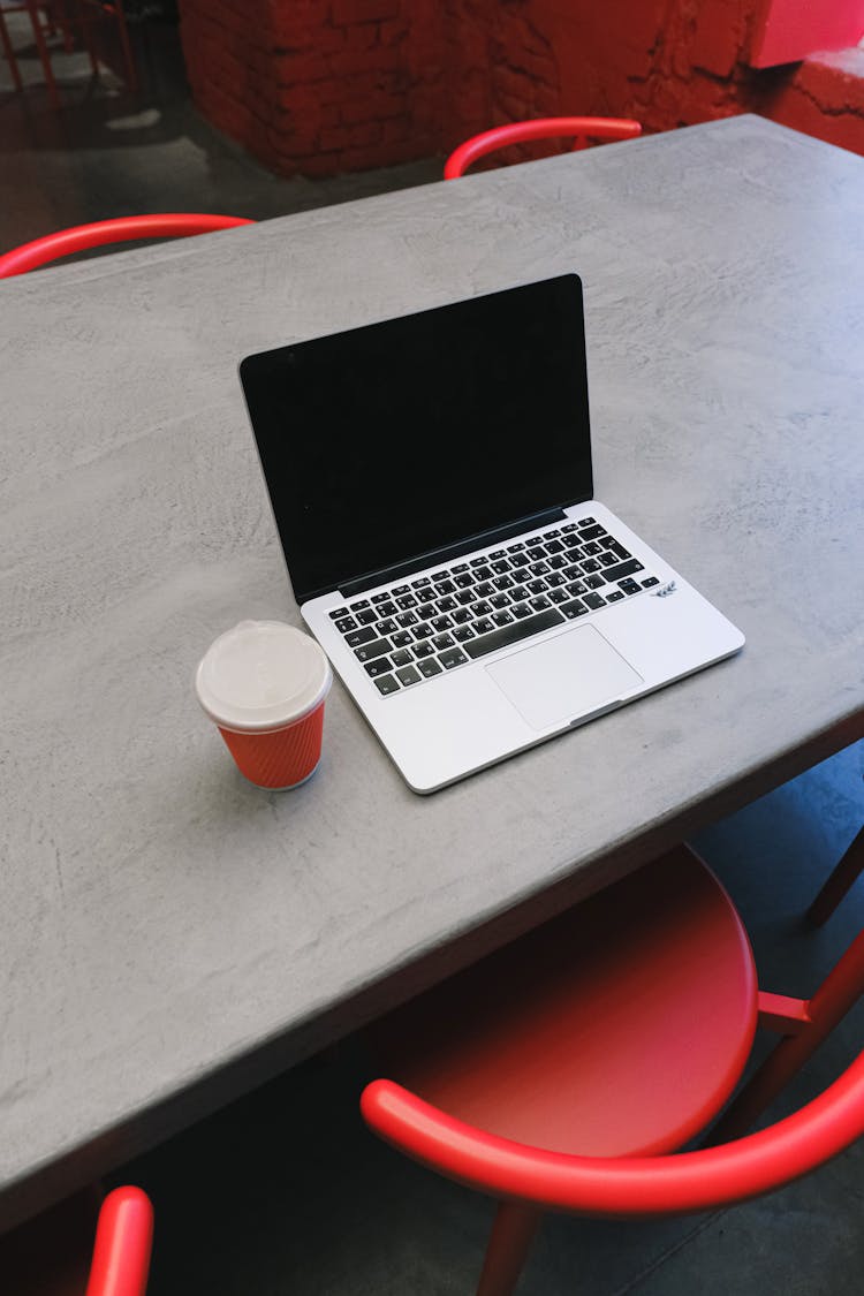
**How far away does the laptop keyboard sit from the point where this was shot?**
1029 mm

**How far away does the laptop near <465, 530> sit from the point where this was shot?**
1078 mm

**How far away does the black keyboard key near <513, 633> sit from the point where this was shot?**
1007 mm

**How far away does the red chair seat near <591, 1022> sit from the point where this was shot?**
1046 mm

